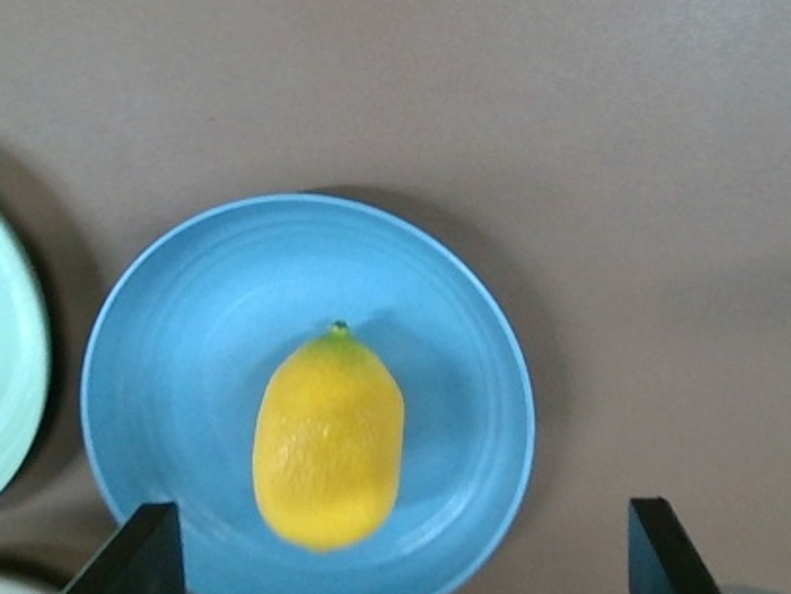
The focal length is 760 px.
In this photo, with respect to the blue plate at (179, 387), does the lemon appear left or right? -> Right.
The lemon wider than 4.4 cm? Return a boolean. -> True
